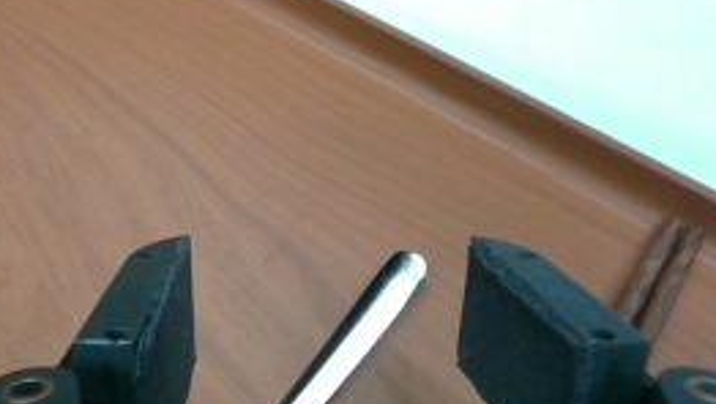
which is deeper the spot at (340, 367) or the spot at (138, 290)
The spot at (340, 367), it's more distant.
Compute the depth of the handle at (301, 397) in camera coordinates. [mm]
Roughly 134 millimetres from the viewpoint.
How long would a straight line from the handle at (301, 397) to the spot at (138, 290) be in mm?
Straight line: 66 millimetres.
What distance separates the spot at (307, 345) from the spot at (348, 369) in mm?
Best guess: 11 millimetres.
Depth reading at the spot at (709, 211) in mm?
Estimated at 160 millimetres.
Depth estimate for the spot at (307, 345), please. [mm]
Somewhere near 141 millimetres.
Estimate the real-world distance between the spot at (222, 274) and the spot at (340, 367). [mm]
Straight line: 39 millimetres.
